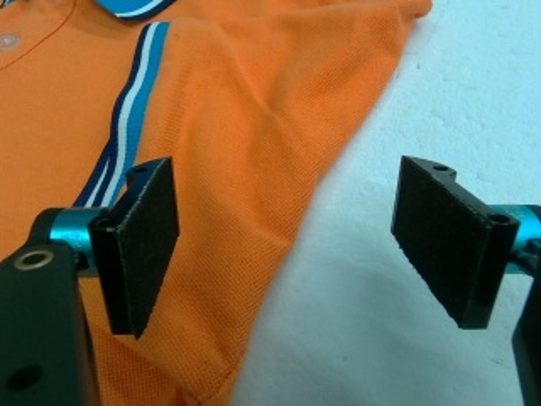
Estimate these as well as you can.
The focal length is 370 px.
Judging by eye, the shirt seen at (237, 102) is 15.0 cm from the camera.
Of the pair the spot at (303, 71) and the spot at (131, 208), the one farther out is the spot at (303, 71).
From the camera's viewpoint, the farther of the spot at (217, 259) and the spot at (75, 190) is the spot at (75, 190).
The z-distance from the camera to the spot at (252, 371) is 10.4 cm.
In camera coordinates, the spot at (293, 153) has a depth of 13.3 cm.
Along the camera's viewing axis, the spot at (440, 100) is 14.9 cm out.
The distance from the spot at (293, 153) to the shirt seen at (237, 102) is 3.6 cm.
